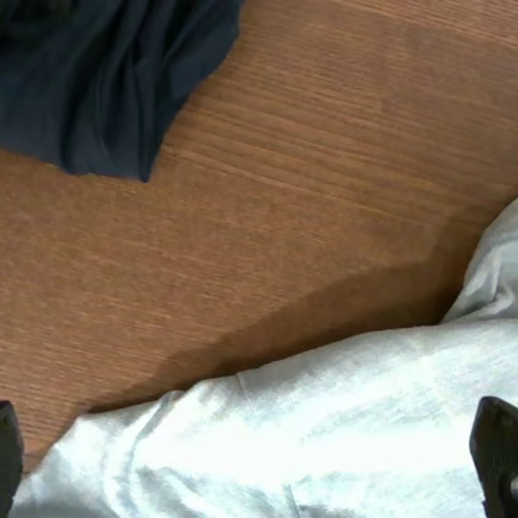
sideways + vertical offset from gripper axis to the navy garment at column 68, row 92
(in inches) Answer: Left by 3.0 inches, up by 1.9 inches
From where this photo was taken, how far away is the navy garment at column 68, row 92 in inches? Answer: 7.8 inches
